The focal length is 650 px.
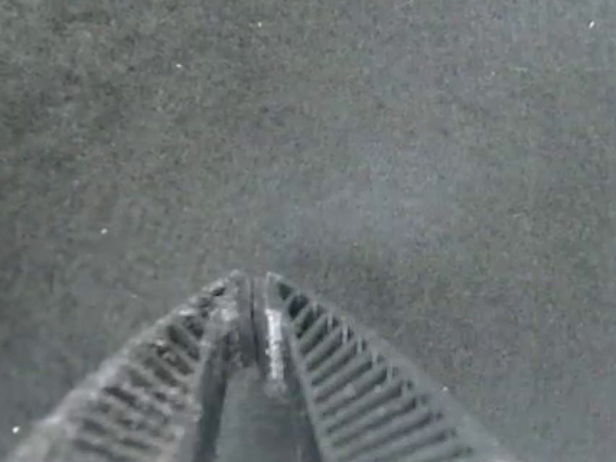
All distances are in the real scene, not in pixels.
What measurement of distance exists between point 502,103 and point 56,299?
0.397ft

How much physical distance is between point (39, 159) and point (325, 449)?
0.099m

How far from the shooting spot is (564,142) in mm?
176

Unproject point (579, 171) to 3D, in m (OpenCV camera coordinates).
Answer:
(0.072, -0.016, 0.175)

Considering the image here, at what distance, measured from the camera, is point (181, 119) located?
156 millimetres

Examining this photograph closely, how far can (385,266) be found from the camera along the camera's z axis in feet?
0.527

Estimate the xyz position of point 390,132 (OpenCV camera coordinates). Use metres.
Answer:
(0.021, -0.025, 0.166)

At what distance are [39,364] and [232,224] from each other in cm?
5.2

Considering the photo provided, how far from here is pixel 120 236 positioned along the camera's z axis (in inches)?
5.87

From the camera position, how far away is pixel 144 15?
0.158 metres

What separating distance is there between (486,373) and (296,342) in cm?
7.3

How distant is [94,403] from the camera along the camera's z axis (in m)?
0.089

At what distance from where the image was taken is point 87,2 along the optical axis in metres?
0.155

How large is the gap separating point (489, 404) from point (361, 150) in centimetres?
6.9

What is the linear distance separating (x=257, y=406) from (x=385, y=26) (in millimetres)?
100

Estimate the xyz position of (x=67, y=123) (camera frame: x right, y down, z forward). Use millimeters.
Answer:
(-56, -25, 150)

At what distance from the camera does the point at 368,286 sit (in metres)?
0.159

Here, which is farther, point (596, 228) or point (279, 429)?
point (596, 228)

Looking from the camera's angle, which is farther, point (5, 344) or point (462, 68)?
point (462, 68)

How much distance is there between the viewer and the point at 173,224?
0.152 metres
